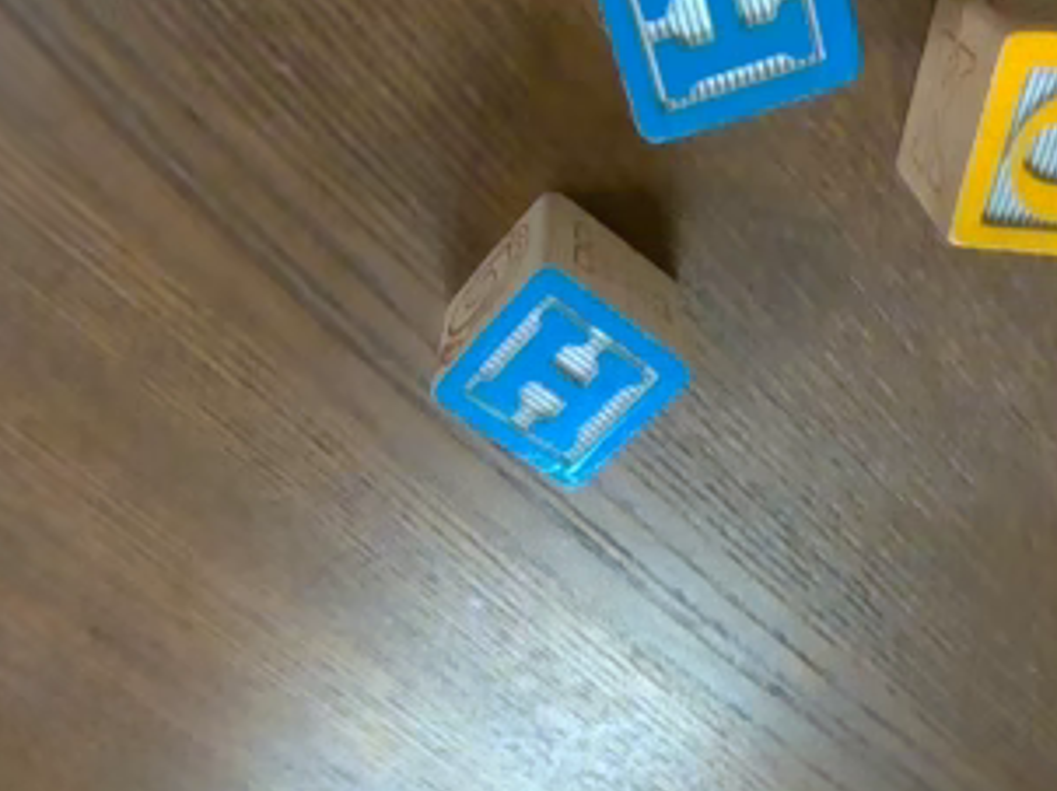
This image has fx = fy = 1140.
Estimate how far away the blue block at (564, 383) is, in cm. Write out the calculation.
True span ≈ 3.0 cm
Opposite edges: (484, 325), (634, 433)
Span in pixels = √((634 - 484)² + (433 - 325)²) = 185 px
Depth = focal length · true span / span in pixels = 1140 · 3.0 / 185 = 18.5 cm
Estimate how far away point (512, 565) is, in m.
0.236
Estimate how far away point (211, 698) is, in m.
0.261
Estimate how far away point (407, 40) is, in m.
0.178
